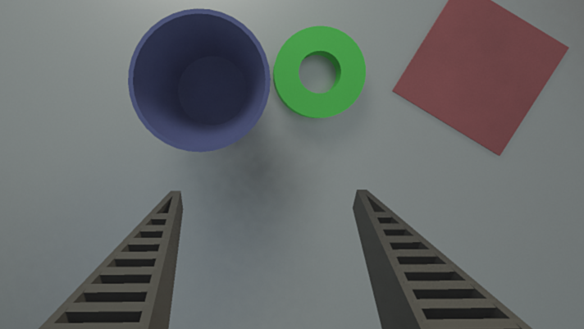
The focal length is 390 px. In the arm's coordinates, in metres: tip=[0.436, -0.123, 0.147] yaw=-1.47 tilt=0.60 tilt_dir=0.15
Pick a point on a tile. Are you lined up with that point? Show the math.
Tile: at (480, 69)
Where the gripper would land if it went straight down: (261, 158)
Offset right in the image ≈ 0.173 m
Offset up in the image ≈ 0.070 m
Image right, in the arm's axes = (cos(yaw), sin(yaw)) = (cos(-1.47), sin(-1.47)) = (0.101, -0.995)
Image up, in the arm's axes = (-sin(yaw), cos(yaw)) = (0.995, 0.101)
Move = offset right × image right + offset up × image up = 0.173 × (0.101, -0.995) + 0.070 × (0.995, 0.101) = (0.087, -0.165) m
Goal = tip + move = (0.436, -0.123) + (0.087, -0.165) = (0.523, -0.288) m
Distance to move = √(0.087² + (-0.165)²) = 0.187 m
Lined up (within 0.02 m)? 0.187 ≥ 0.02, so no
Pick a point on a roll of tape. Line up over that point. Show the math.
Roll of tape: at (341, 61)
Where the gripper would land if it went straight down: (261, 158)
Offset right in the image ≈ 0.061 m
Offset up in the image ≈ 0.074 m
Image right, in the arm's axes = (cos(yaw), sin(yaw)) = (cos(-1.47), sin(-1.47)) = (0.101, -0.995)
Image up, in the arm's axes = (-sin(yaw), cos(yaw)) = (0.995, 0.101)
Move = offset right × image right + offset up × image up = 0.061 × (0.101, -0.995) + 0.074 × (0.995, 0.101) = (0.080, -0.053) m
Goal = tip + move = (0.436, -0.123) + (0.080, -0.053) = (0.516, -0.176) m
Distance to move = √(0.080² + (-0.053)²) = 0.096 m
Lined up already (within 0.02 m)? 0.096 ≥ 0.02, so no
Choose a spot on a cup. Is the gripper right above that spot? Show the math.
Cup: at (198, 79)
Where the gripper would land if it went straight down: (261, 158)
Offset right in the image ≈ -0.049 m
Offset up in the image ≈ 0.063 m
Image right, in the arm's axes = (cos(yaw), sin(yaw)) = (cos(-1.47), sin(-1.47)) = (0.101, -0.995)
Image up, in the arm's axes = (-sin(yaw), cos(yaw)) = (0.995, 0.101)
Move = offset right × image right + offset up × image up = -0.049 × (0.101, -0.995) + 0.063 × (0.995, 0.101) = (0.058, 0.055) m
Goal = tip + move = (0.436, -0.123) + (0.058, 0.055) = (0.494, -0.068) m
Distance to move = √(0.058² + 0.055²) = 0.080 m
Lined up (within 0.02 m)? 0.080 ≥ 0.02, so no
